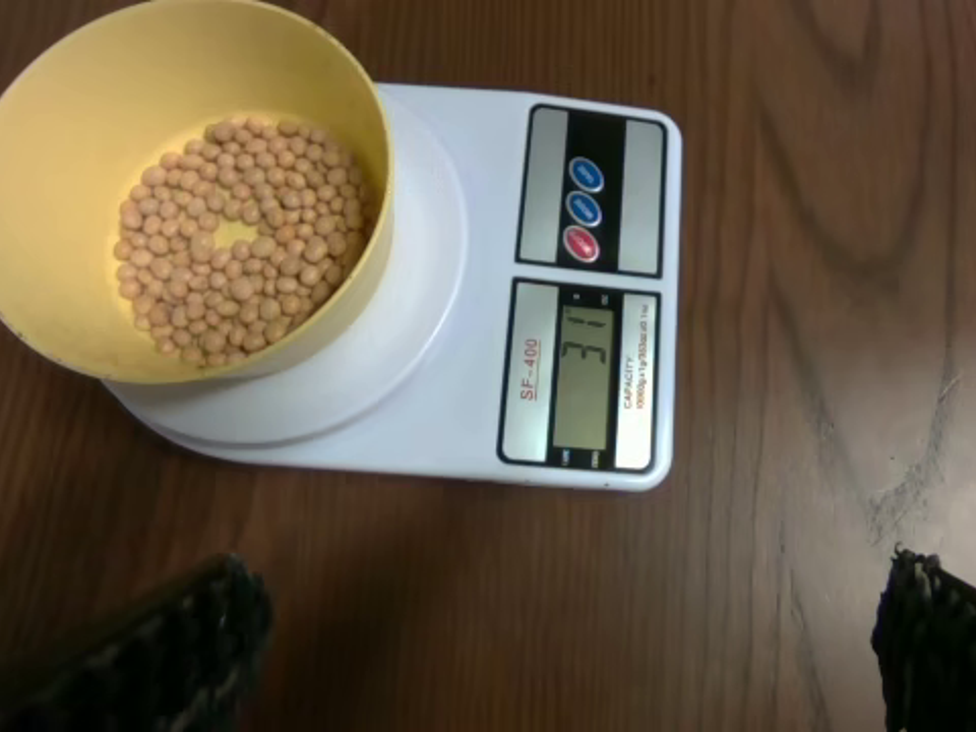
What distance is the display seen at (584, 322) from the camera at? Reply in plain English. -> Close to 24.4 centimetres.
For the fingers to point straight at the yellow bowl seen at (169, 68), how much horizontal and vertical travel is needed? Reply in plain English. -> Roughly 13.3 centimetres left and 6.6 centimetres up.
To center the gripper on the white scale seen at (495, 377), go left or right? Reply in plain English. -> That's left.
From the tips of the fingers, how far forward along the approach axis is the yellow bowl seen at (169, 68)? Reply in plain English. -> 16.3 centimetres along the approach axis.
how far do the fingers have to go forward to get to the white scale seen at (495, 377)
Reply in plain English. -> Close to 14.0 centimetres.
